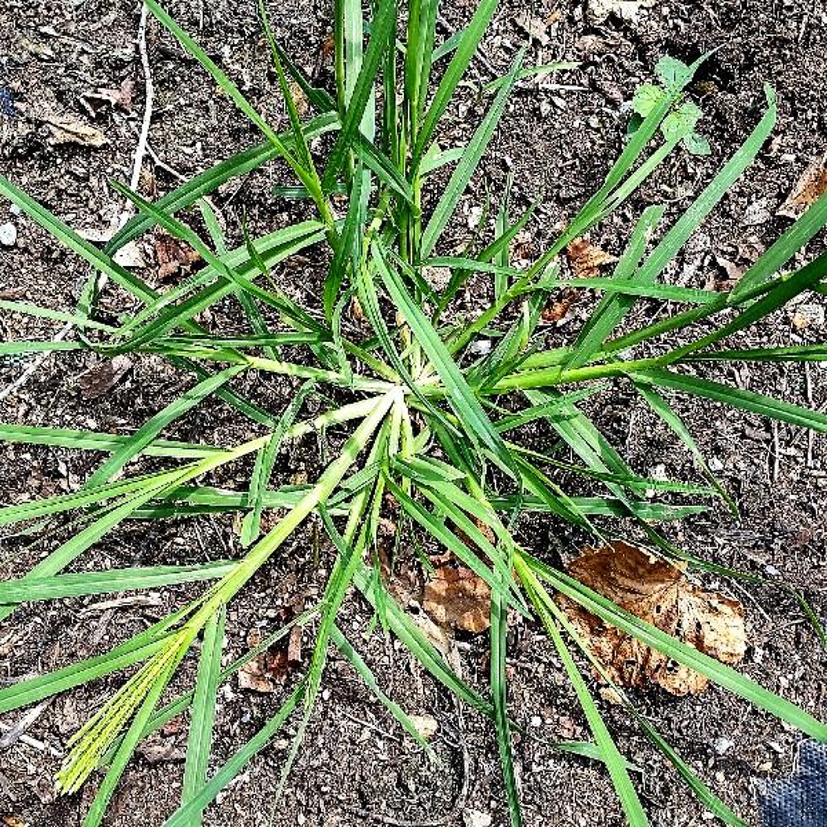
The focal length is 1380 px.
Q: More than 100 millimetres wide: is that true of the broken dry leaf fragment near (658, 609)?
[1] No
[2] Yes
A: [1]
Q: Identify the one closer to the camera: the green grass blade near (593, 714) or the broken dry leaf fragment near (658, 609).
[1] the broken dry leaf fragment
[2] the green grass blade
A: [2]
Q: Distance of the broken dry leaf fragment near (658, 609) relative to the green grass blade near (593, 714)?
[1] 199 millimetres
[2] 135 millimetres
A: [2]
